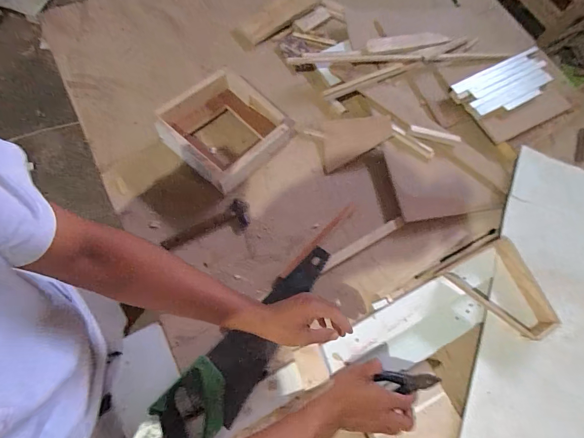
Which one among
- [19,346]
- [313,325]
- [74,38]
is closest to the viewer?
[19,346]

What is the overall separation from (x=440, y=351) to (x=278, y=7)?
2.960 feet

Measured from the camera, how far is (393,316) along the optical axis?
63.9 cm

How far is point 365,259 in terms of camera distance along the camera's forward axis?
706 mm

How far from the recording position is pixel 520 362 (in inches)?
25.06

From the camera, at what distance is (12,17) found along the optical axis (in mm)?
1790

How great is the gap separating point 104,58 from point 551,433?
4.218ft

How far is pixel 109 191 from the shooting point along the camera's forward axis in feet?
2.354

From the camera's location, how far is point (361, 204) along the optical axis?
737mm

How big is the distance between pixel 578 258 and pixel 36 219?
911 millimetres

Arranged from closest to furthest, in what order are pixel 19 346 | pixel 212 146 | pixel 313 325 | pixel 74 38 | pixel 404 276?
pixel 19 346, pixel 313 325, pixel 404 276, pixel 212 146, pixel 74 38

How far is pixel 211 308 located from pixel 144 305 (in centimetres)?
8.8

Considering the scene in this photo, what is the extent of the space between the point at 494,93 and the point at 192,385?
918 mm

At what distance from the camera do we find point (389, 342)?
0.630 metres

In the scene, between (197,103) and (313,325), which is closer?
(313,325)

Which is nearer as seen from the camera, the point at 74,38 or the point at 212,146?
the point at 212,146

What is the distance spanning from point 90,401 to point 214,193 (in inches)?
16.53

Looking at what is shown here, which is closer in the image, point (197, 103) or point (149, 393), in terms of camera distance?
point (149, 393)

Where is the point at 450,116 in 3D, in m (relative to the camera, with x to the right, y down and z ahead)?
(0.380, -0.245, 0.789)

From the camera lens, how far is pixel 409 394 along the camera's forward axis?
1.756 ft

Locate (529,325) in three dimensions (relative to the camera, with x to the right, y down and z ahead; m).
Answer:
(0.466, 0.208, 0.645)

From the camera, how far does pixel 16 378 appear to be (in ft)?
1.094

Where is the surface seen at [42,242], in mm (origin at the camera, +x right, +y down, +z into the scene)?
(-247, 24, 326)
